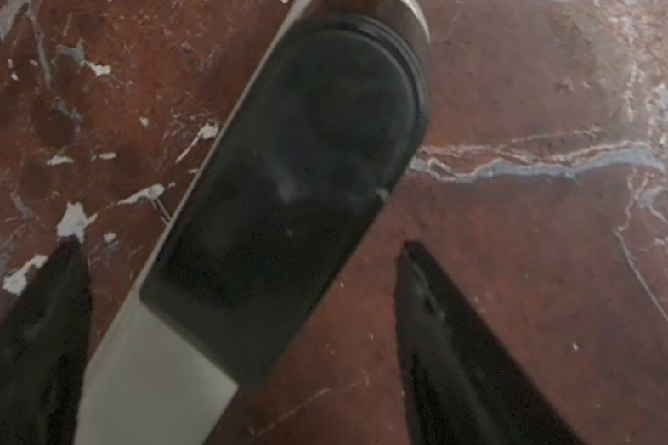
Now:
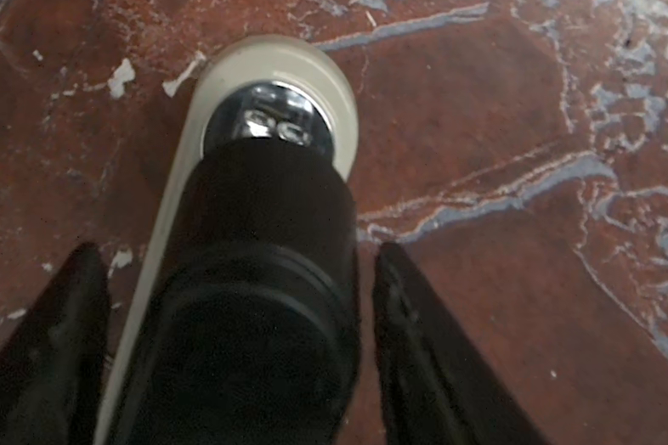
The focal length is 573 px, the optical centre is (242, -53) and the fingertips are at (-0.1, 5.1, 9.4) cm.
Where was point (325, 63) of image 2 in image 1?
[415, 5]
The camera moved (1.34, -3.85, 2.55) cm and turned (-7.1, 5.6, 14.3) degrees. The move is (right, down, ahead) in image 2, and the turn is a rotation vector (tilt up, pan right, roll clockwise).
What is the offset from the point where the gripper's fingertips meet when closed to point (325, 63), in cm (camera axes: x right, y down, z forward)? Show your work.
Match in image 1: (415, 5)
Lens distortion: small
Corrected for the turn = (415, 5) rotated by (7.1, -5.6, -14.3) degrees = (356, -103)
Parallax in y = -103 − 63 = -166 px
Pixels from centre = -103 − (-53) = -50 px
Depth = (focal length × move down − pixels from centre × move ahead) ÷ parallax = (573 × (-3.85) − (-50) × 2.55) ÷ (-166) = (-2206.05 − (-127.5)) ÷ (-166) = -2078.55 ÷ (-166) = 12.5 cm
Right of the camera = (x − centre x) × depth ÷ focal length = (325 − 242) × 12.5 ÷ 573 = 1.8 cm
Down from the camera = (y − centre y) × depth ÷ focal length = (63 − (-53)) × 12.5 ÷ 573 = 2.5 cm
From the fingertips = (right, down, depth) − fingertips = (1.8, 2.5, 12.5) − (-0.1, 5.1, 9.4) = (1.9, -2.6, 3.1) cm
Would closing now pinch that exact spot? no
